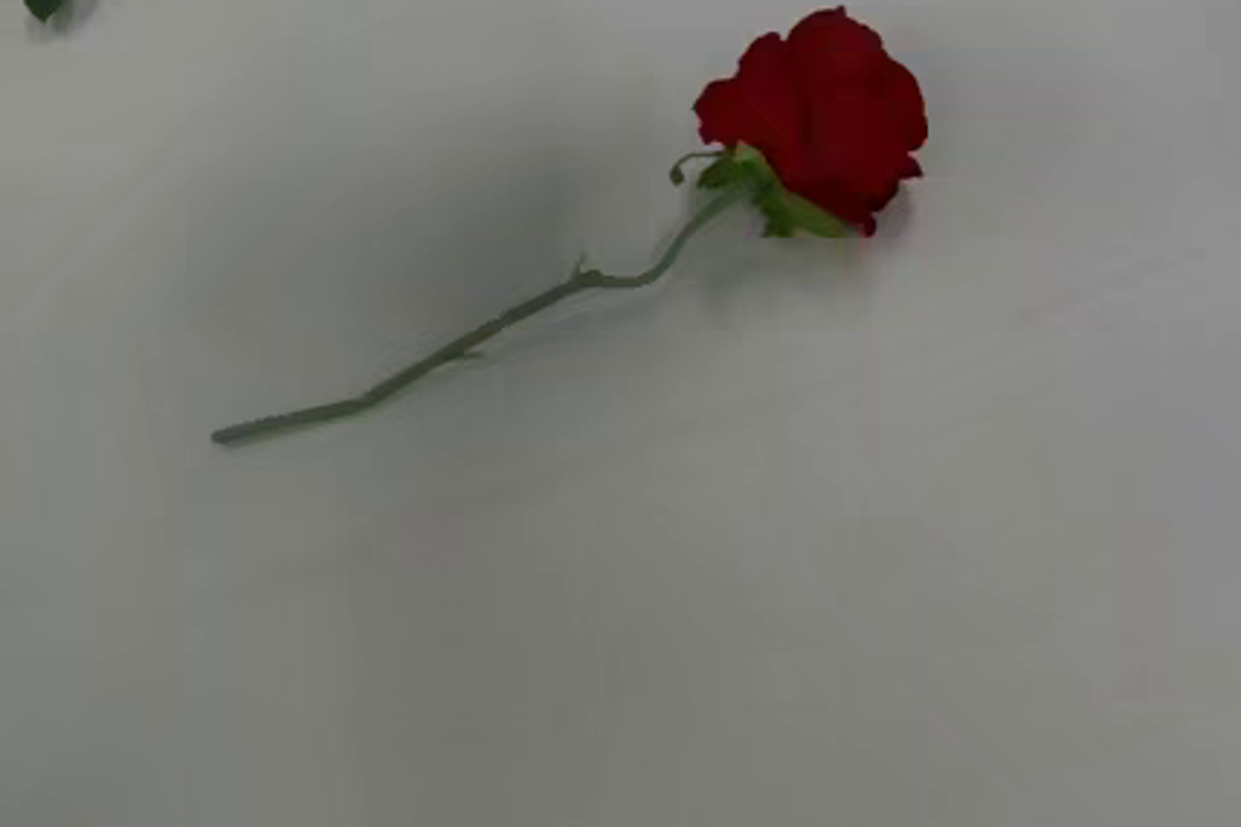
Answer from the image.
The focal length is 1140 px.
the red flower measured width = 7.3 centimeters
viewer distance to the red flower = 41.1 centimeters
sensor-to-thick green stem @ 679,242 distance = 46.9 centimeters
